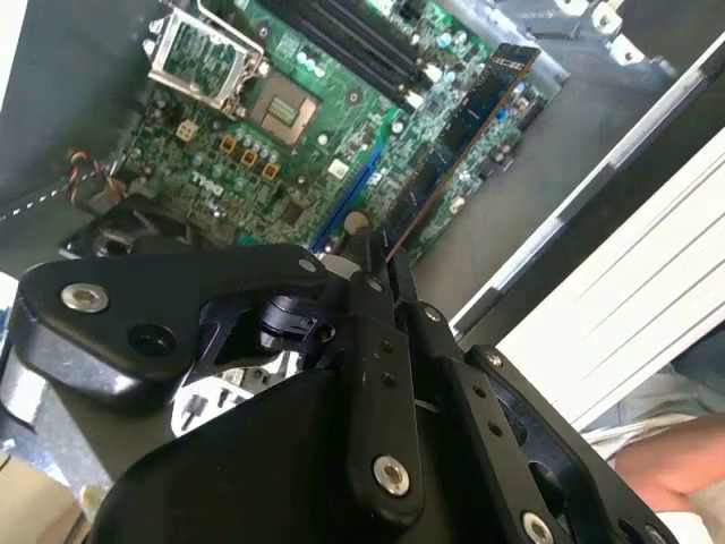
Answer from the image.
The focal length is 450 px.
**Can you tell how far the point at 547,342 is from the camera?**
About 450 millimetres from the camera.

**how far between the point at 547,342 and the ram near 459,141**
I'd say 364 millimetres.

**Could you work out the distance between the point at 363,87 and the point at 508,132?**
That's roughly 113 millimetres.

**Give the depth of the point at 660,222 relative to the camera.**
About 387 millimetres.

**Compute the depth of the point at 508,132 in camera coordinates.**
It's roughly 335 millimetres from the lens.

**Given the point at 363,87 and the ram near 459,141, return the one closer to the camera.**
I'd say the ram near 459,141.

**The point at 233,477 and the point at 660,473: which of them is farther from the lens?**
The point at 660,473 is more distant.

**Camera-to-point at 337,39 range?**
The depth is 304 millimetres.

